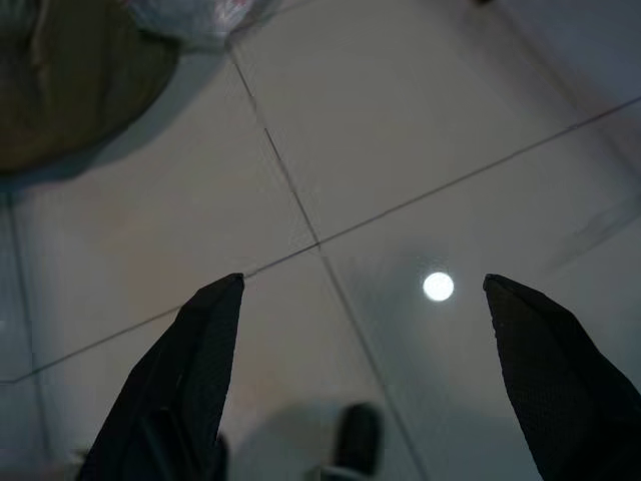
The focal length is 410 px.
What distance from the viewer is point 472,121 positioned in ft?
2.700

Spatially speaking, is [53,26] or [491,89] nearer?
[53,26]

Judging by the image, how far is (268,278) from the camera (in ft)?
2.470

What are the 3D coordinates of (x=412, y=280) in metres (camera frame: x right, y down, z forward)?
(0.161, 0.068, 0.712)

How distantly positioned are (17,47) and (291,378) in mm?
675

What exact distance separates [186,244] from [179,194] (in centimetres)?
11.2

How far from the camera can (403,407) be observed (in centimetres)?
64.8

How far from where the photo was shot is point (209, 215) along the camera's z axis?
0.822 metres

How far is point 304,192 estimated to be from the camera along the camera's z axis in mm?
801

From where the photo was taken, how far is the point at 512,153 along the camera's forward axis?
2.622 ft

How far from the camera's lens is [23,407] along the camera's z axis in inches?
30.12

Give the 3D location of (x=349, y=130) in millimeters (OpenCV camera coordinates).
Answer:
(61, -226, 836)

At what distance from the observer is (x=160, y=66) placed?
92.0 centimetres

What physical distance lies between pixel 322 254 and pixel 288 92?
0.378m

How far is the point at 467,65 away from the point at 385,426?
72.7 cm

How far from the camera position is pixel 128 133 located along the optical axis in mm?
916

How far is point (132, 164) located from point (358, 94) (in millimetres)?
510

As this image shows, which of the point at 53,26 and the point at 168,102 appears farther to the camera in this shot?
the point at 168,102

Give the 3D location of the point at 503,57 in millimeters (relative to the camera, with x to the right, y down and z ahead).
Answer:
(389, -389, 859)

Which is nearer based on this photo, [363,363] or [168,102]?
[363,363]

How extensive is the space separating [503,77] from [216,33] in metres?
0.631
